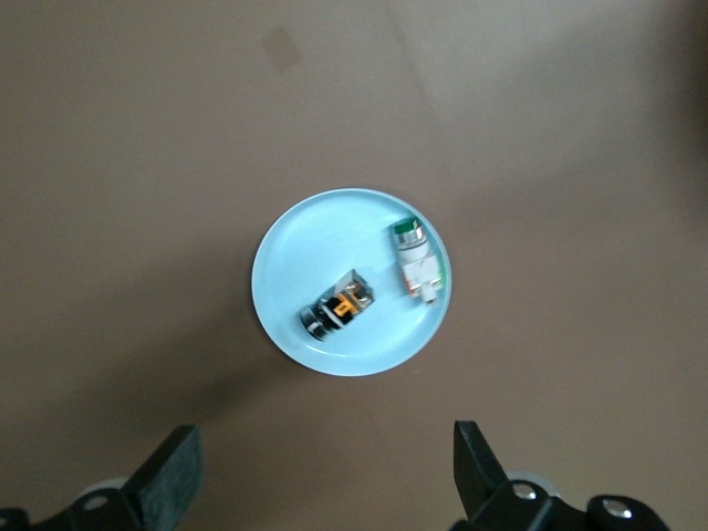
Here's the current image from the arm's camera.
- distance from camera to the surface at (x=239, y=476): 48 centimetres.
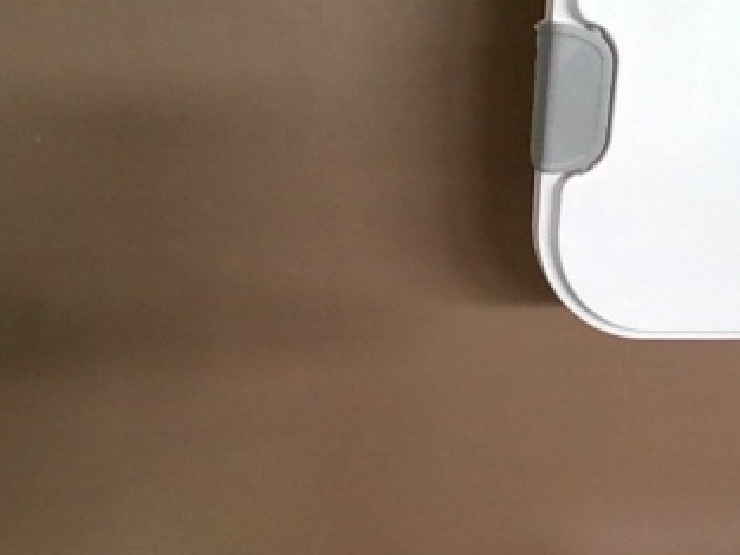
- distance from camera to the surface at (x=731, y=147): 43 centimetres.
